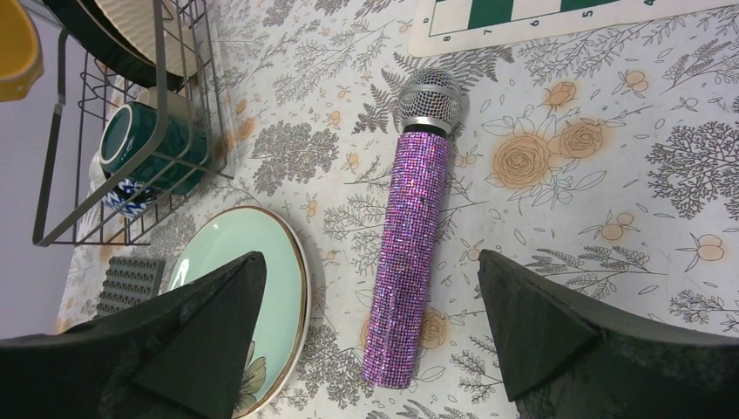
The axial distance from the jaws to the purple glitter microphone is 6.8 centimeters.
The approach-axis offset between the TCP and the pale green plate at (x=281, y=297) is 8.4 centimeters.
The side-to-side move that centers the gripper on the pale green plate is 8.5 centimeters to the left.
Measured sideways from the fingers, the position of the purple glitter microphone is 3.0 centimeters to the right.
